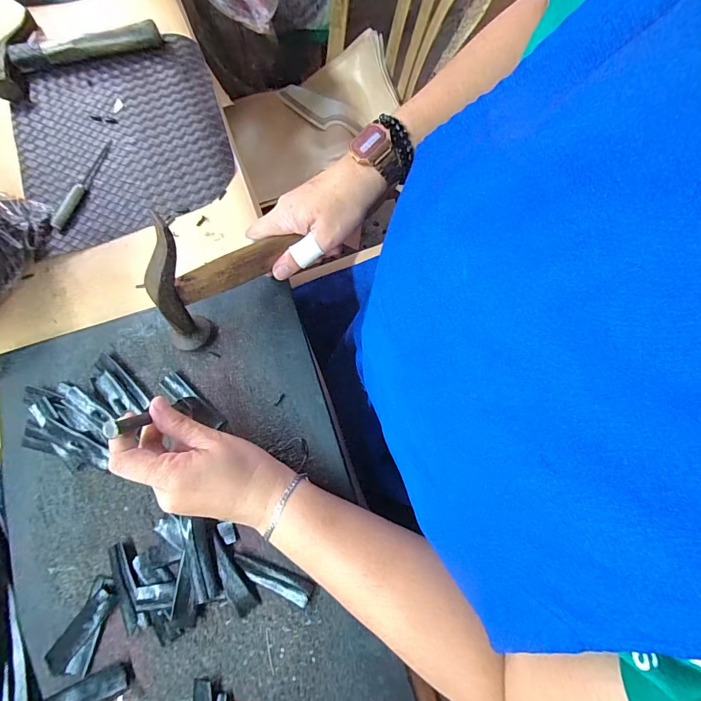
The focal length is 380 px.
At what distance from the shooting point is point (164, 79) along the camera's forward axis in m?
0.46

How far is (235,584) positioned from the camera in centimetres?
30.7

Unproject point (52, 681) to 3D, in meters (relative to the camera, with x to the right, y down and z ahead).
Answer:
(-0.237, 0.263, 0.298)

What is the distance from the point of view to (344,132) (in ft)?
2.89

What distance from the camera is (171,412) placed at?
0.29 m

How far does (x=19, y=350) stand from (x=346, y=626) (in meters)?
0.40

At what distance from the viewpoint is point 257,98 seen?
899mm

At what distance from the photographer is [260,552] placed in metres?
0.32

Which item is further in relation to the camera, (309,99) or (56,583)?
(309,99)

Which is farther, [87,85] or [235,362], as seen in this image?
[87,85]

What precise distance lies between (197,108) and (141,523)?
0.46 meters

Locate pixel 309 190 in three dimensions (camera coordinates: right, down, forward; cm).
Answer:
(-3.6, -14.0, 32.9)

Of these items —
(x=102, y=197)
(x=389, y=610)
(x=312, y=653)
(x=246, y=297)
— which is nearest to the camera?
(x=389, y=610)

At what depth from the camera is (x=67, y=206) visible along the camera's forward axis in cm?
42.0

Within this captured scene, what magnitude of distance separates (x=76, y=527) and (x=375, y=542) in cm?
26.2

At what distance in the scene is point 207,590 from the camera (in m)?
0.30

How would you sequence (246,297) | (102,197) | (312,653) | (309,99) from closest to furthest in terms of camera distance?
(312,653) → (246,297) → (102,197) → (309,99)

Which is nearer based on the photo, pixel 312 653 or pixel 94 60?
pixel 312 653

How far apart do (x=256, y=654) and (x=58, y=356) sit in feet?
1.06

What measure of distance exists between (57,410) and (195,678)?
252 mm

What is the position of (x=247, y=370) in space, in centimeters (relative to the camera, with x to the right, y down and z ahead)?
(-9.7, 1.9, 35.5)

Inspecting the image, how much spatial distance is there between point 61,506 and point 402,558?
11.71 inches

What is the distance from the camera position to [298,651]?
0.30 m
